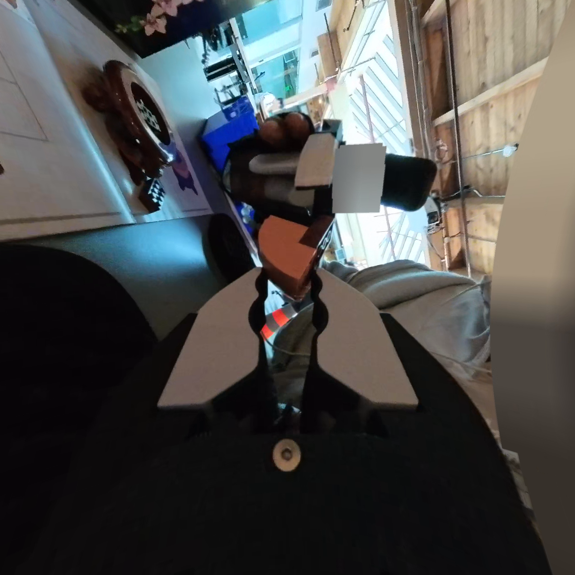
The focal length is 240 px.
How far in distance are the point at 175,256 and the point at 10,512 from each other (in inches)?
7.56

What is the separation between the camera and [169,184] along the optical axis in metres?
0.266

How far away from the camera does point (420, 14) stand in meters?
3.248

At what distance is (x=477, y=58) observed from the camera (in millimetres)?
2932

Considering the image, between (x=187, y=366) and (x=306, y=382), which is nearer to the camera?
(x=187, y=366)

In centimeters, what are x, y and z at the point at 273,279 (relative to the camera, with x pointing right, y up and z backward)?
(-0.7, 0.4, -12.1)

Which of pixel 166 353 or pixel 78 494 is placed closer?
pixel 78 494

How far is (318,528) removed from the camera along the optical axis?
0.133 ft

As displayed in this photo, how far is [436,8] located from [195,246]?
15.384ft

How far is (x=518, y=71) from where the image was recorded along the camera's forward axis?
2.536 m

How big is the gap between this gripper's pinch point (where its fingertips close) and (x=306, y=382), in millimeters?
108

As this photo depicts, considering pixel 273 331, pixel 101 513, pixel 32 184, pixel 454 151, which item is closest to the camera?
pixel 101 513

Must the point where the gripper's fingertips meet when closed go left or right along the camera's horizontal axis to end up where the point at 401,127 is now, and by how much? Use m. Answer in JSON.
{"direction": "right", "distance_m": 2.190}

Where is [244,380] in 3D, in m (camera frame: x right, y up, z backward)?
(-0.012, -0.027, -0.069)

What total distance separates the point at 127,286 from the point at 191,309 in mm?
75

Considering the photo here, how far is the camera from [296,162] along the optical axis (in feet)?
0.500

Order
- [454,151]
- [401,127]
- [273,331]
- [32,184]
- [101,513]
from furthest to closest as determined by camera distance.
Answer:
[401,127]
[454,151]
[273,331]
[32,184]
[101,513]

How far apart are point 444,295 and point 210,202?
36.2 centimetres

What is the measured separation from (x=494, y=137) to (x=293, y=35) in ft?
14.367

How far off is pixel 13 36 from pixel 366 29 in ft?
20.878

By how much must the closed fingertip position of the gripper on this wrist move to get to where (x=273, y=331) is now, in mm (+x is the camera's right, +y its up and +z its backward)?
(-26, -91, -306)

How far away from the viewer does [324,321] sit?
93 millimetres

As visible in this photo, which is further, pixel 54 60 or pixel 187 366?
pixel 54 60

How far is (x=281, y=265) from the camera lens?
113 millimetres

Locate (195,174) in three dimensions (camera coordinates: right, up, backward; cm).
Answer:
(-13.7, 16.9, -35.9)

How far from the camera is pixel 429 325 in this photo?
283mm

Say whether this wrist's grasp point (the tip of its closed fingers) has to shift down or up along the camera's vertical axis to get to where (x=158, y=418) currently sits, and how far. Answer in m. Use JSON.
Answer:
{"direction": "down", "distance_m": 0.042}
